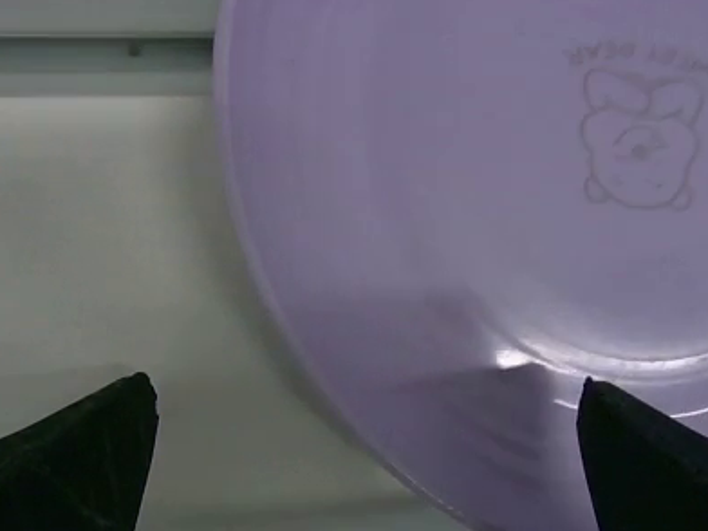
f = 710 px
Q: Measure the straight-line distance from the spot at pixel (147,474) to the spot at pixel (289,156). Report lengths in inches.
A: Approx. 2.8 inches.
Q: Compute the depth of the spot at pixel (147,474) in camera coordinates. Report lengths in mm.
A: Approx. 145 millimetres.
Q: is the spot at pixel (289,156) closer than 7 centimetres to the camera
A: No.
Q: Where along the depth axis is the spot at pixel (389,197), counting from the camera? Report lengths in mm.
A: Approx. 160 millimetres.
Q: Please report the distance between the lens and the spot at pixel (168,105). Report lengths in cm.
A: Approx. 16.3 centimetres.
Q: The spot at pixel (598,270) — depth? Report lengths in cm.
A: Approx. 16.4 centimetres.
